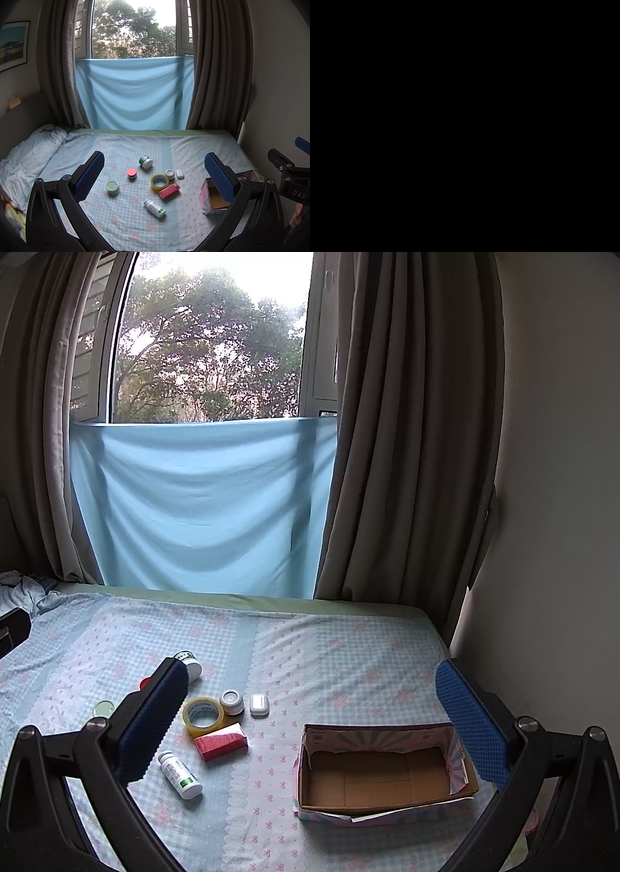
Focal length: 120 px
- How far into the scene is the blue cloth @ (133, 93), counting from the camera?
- 44.4 inches.
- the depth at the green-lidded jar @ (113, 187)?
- 20.2 inches.
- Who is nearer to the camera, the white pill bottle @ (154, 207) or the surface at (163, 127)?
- The white pill bottle @ (154, 207).
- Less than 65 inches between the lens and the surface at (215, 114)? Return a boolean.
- True
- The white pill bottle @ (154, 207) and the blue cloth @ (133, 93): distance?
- 38.5 inches.
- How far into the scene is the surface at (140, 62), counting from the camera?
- 39.4 inches.
